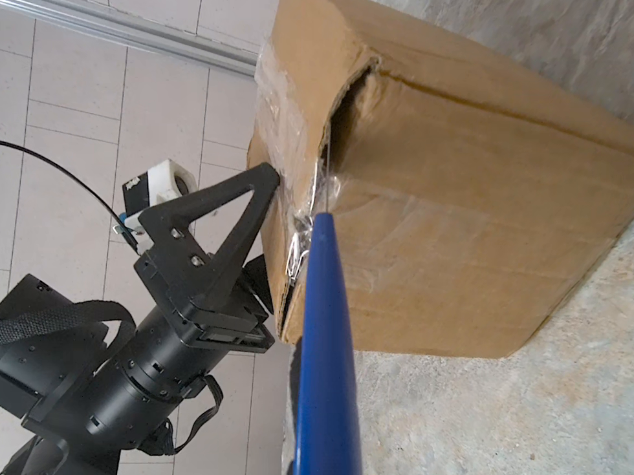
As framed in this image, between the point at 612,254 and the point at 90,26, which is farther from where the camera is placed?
the point at 90,26

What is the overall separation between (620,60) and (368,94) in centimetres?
17.1

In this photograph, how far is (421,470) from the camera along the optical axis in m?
0.33

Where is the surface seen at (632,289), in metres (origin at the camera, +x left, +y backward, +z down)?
(-0.153, -0.210, 0.025)

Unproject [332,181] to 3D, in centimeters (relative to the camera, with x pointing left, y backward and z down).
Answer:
(-0.6, -17.7, -1.9)

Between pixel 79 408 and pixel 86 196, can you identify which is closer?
pixel 79 408

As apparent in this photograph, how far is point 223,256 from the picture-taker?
0.24 metres

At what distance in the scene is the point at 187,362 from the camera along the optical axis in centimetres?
27.7

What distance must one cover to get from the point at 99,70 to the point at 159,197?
552 millimetres

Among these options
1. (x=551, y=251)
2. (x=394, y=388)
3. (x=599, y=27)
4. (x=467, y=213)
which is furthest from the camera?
(x=394, y=388)

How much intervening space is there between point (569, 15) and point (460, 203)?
170 millimetres

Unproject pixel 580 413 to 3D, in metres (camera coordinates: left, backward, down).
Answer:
(-0.140, -0.219, 0.088)

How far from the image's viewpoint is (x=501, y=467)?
25.9 centimetres

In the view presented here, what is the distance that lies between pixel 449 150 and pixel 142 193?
0.23m

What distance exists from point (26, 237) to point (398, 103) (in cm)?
70.9

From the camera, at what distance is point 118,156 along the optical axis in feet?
2.46

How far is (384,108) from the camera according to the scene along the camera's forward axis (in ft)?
0.53

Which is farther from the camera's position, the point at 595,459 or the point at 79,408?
the point at 79,408

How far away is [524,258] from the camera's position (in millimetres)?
216

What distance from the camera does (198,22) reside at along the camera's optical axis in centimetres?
76.5

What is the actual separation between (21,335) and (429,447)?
11.53 inches

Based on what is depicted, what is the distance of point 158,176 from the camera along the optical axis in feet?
1.05

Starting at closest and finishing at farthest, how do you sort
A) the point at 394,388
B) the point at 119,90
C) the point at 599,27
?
the point at 599,27 < the point at 394,388 < the point at 119,90
